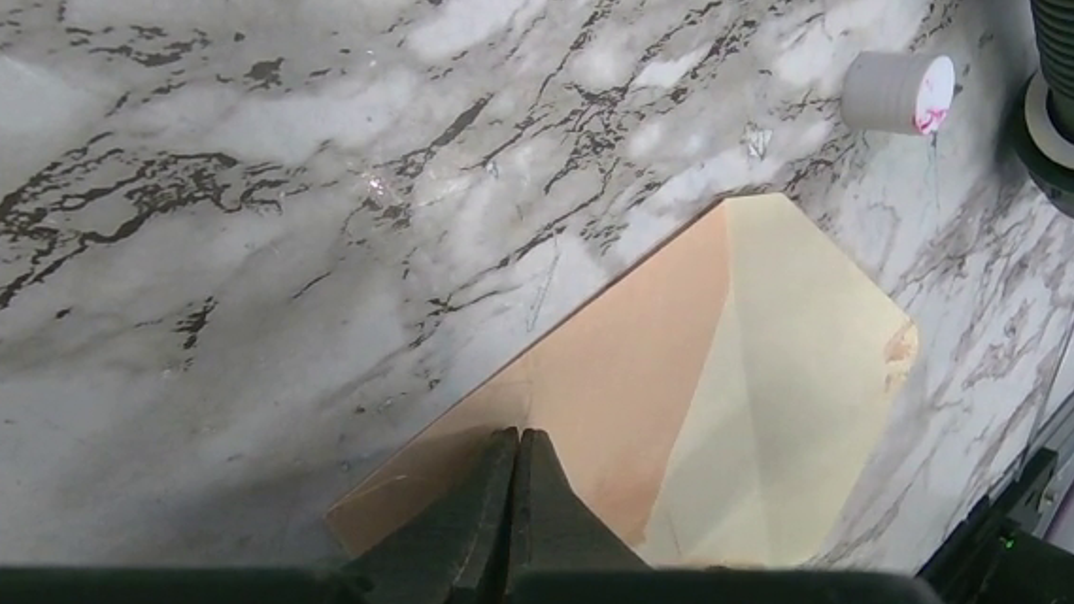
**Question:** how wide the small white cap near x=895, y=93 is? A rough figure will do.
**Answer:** 3 cm

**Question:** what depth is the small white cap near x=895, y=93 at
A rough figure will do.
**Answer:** 18 cm

